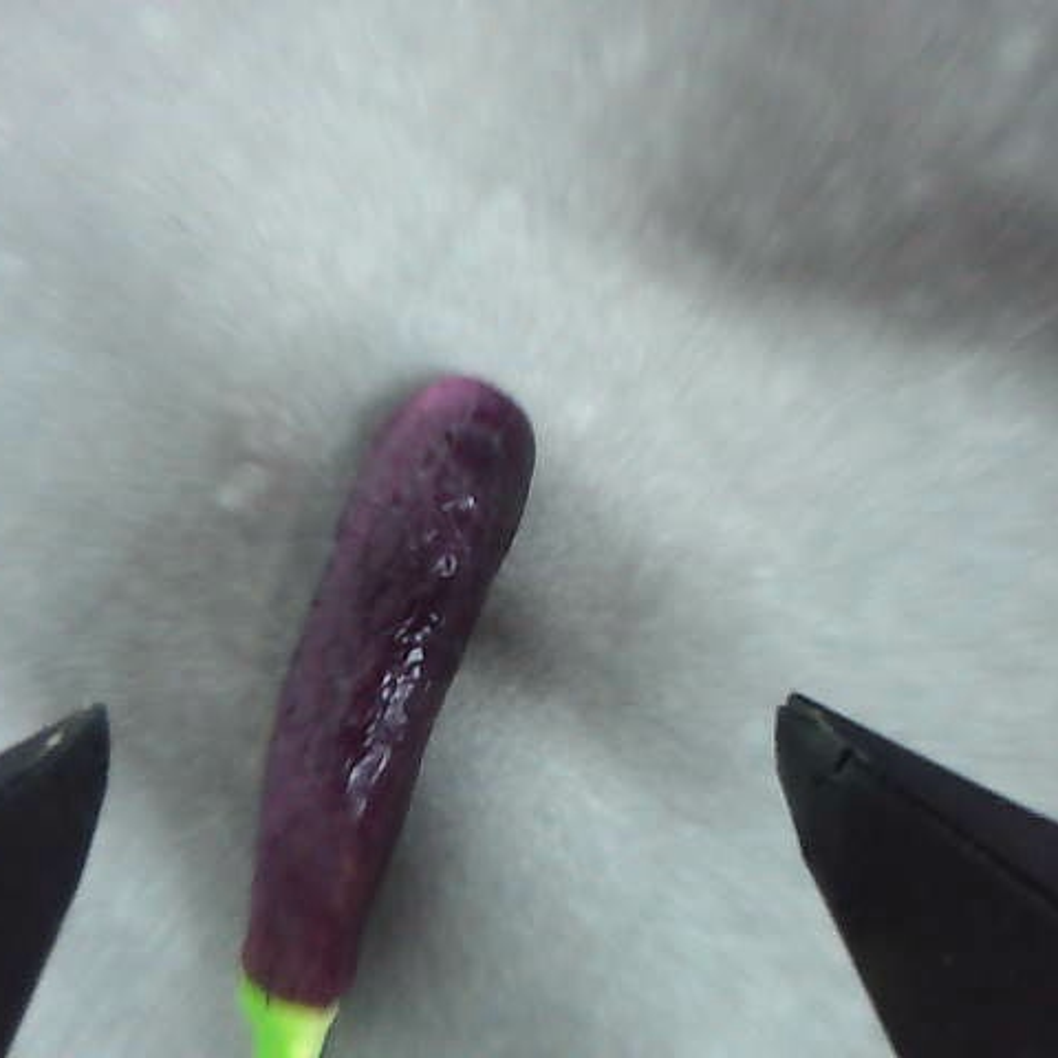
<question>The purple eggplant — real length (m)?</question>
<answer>0.148</answer>
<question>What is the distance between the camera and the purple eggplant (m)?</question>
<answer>0.230</answer>
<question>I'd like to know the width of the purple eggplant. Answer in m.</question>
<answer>0.035</answer>
